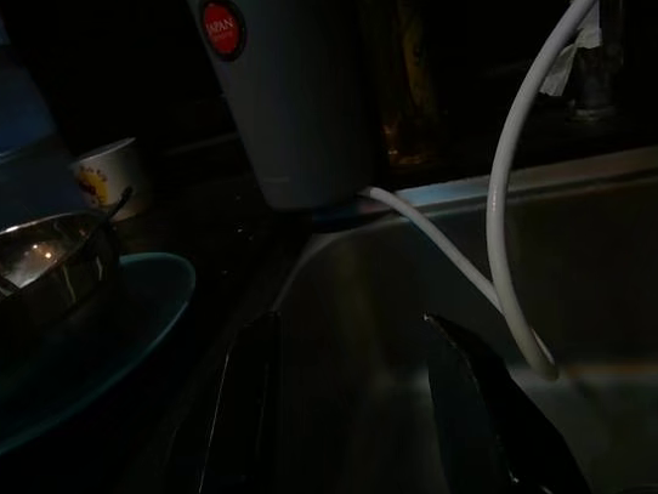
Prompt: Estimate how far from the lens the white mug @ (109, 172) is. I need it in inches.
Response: 22.1

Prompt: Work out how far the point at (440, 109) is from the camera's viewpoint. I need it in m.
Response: 0.465

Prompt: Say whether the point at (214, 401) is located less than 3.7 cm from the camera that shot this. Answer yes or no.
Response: No

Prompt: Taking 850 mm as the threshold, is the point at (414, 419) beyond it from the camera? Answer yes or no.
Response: No

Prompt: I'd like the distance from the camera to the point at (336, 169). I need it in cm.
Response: 42.5

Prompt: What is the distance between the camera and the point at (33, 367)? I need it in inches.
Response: 9.0

